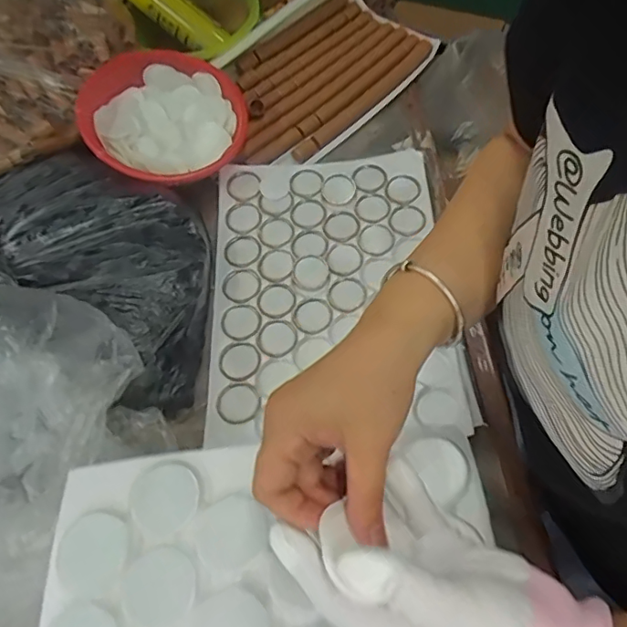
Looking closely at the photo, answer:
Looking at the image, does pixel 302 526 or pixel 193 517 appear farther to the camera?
pixel 193 517

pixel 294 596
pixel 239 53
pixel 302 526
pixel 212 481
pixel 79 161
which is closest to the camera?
pixel 302 526

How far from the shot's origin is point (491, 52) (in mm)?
1017

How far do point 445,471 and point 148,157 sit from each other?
618 millimetres

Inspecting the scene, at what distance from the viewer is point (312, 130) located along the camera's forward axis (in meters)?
0.884

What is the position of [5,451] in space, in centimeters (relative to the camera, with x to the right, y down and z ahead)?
(-28.8, 12.9, 52.7)

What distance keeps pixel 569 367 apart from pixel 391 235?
527 millimetres

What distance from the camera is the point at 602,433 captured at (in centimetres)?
25.2

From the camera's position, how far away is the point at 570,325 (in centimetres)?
23.9

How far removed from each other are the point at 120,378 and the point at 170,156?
0.395 metres

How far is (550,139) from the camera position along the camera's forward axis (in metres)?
0.245

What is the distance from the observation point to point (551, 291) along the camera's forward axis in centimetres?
25.4

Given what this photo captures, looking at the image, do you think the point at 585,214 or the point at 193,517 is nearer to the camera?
the point at 585,214

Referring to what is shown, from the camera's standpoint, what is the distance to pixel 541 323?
261 mm

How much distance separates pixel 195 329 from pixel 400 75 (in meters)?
0.563

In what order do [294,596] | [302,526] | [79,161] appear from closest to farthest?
[302,526] < [294,596] < [79,161]

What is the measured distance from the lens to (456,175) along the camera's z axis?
956mm

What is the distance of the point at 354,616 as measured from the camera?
0.264 metres

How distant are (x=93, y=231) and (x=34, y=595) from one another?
42.7cm

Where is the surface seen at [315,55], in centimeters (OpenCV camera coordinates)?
(0.5, -45.8, 95.8)

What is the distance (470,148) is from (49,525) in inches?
33.81

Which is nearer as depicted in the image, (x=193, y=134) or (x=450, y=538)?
(x=450, y=538)

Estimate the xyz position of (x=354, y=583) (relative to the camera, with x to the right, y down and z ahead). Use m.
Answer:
(0.019, 0.124, 0.250)
